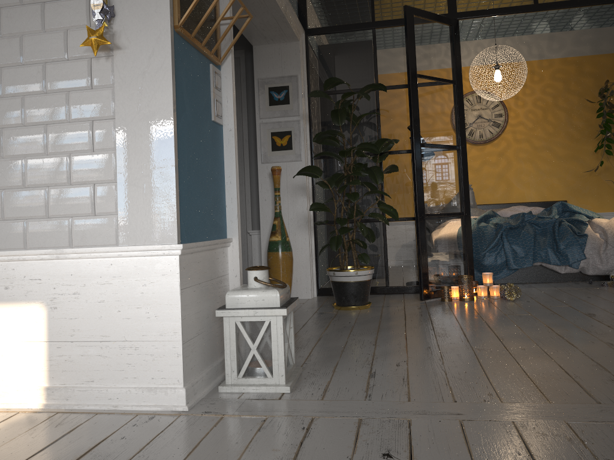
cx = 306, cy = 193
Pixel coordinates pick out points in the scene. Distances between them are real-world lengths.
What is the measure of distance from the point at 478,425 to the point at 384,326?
159 centimetres

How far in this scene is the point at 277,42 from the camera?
4.62 metres

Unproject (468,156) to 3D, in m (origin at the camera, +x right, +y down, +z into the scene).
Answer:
(2.15, -0.49, 7.05)

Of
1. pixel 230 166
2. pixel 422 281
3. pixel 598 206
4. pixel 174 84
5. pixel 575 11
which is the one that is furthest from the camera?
pixel 598 206

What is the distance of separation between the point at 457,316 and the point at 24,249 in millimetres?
2539

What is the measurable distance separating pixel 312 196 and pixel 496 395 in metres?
2.93

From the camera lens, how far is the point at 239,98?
16.6ft

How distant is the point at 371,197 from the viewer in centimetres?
460

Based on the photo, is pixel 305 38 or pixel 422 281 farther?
pixel 305 38

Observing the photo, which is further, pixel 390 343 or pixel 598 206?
pixel 598 206

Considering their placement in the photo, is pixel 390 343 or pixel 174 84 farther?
pixel 390 343

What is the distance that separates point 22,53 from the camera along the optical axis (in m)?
2.07

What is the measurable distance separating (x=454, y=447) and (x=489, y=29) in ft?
20.3

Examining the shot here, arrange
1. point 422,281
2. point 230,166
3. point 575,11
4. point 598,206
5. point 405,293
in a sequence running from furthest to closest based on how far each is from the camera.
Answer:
point 598,206
point 575,11
point 405,293
point 422,281
point 230,166

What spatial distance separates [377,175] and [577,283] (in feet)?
6.90

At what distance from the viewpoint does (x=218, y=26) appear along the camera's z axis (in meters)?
2.48

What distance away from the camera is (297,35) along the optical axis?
4525 mm

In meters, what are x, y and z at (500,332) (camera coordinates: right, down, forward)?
(1.05, 0.76, 2.89)

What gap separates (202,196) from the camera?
7.28 feet

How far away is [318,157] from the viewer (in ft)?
15.4

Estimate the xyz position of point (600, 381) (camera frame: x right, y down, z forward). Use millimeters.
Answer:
(1114, 712, 2013)

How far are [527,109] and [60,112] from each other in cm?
628

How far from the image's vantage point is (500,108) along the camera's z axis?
696 centimetres
